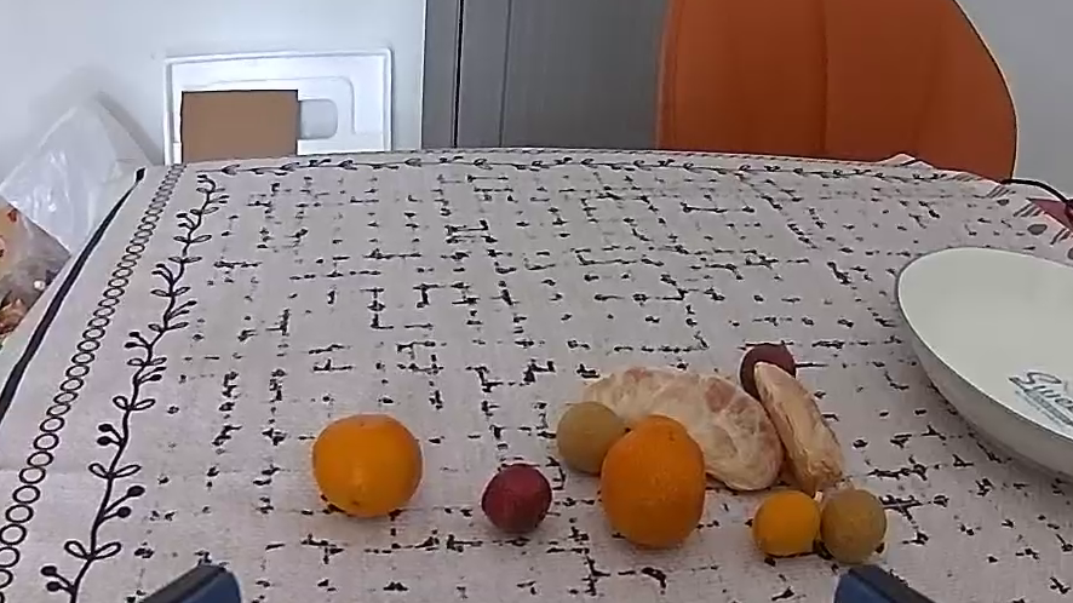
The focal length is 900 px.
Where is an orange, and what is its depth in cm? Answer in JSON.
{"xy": [366, 460], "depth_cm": 30.1}
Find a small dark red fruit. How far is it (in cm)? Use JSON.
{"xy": [521, 493], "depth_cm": 30.5}
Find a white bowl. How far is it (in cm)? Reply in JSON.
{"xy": [1066, 367], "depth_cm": 43.2}
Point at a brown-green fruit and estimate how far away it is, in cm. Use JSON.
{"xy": [850, 521], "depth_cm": 30.3}
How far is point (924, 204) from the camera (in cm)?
62.0
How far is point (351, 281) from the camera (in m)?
0.458
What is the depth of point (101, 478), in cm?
31.4
